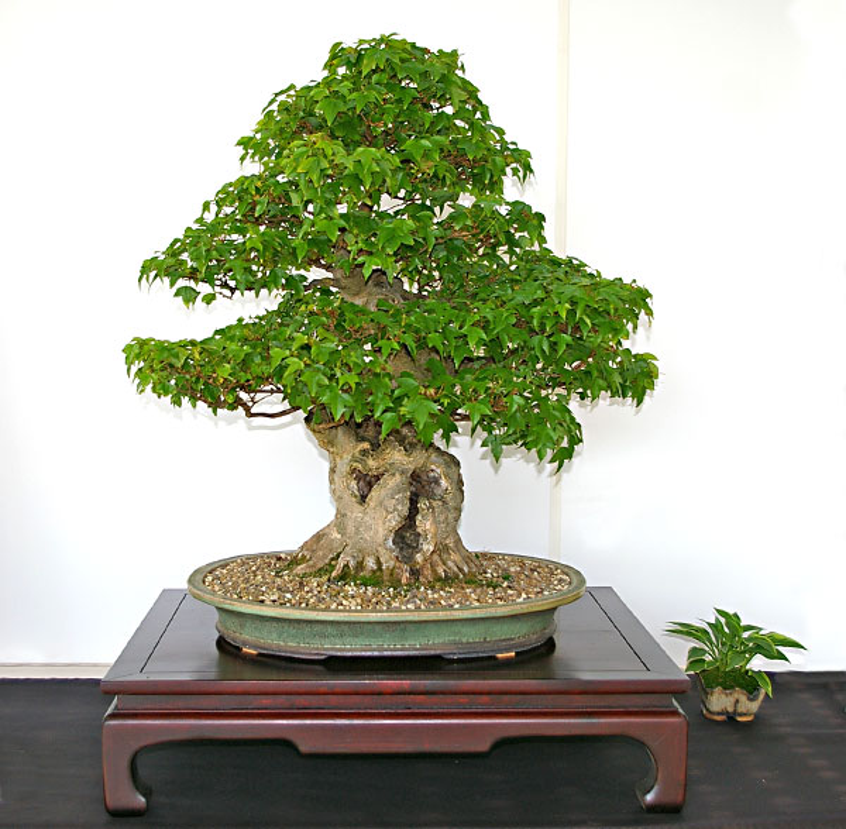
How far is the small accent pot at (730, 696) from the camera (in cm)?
274.4
